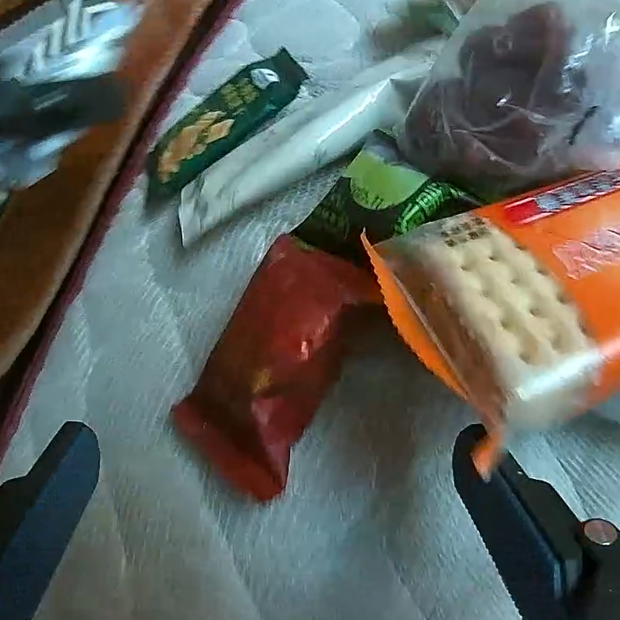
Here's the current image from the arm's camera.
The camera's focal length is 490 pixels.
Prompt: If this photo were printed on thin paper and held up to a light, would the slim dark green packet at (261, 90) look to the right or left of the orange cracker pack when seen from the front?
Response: Left.

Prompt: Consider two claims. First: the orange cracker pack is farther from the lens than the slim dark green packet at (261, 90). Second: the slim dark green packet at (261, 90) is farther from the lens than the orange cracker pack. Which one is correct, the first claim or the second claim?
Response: The second claim.

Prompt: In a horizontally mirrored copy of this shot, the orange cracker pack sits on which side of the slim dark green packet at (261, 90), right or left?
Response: Left.

